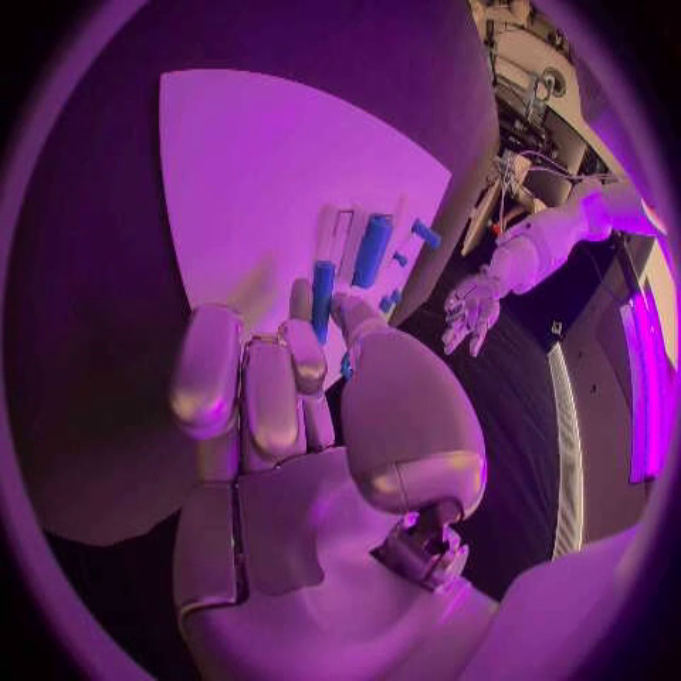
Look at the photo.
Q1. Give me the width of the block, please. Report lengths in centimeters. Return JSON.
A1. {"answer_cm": 2.5}

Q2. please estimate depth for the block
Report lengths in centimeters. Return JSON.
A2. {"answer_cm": 16.9}

